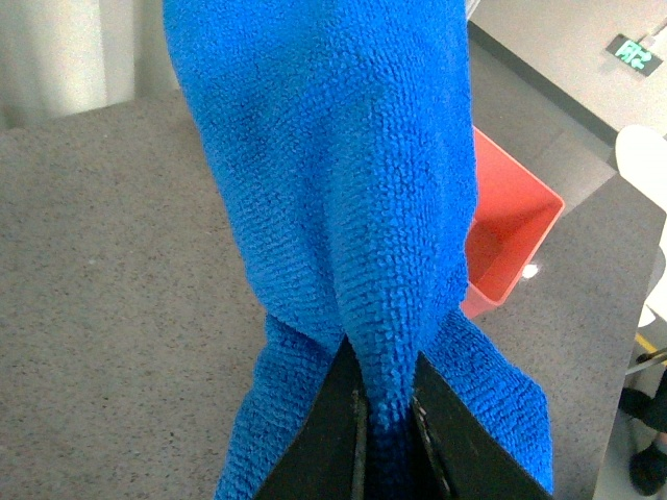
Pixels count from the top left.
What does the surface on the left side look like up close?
Finely speckled
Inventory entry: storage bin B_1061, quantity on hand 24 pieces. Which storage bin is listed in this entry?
The storage bin listed is B_1061.
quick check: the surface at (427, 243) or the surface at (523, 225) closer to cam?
The surface at (427, 243) is nearer the lens.
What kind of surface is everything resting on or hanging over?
A grey-brown speckled countertop
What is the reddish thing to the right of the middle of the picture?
It is a red, open box-like container.
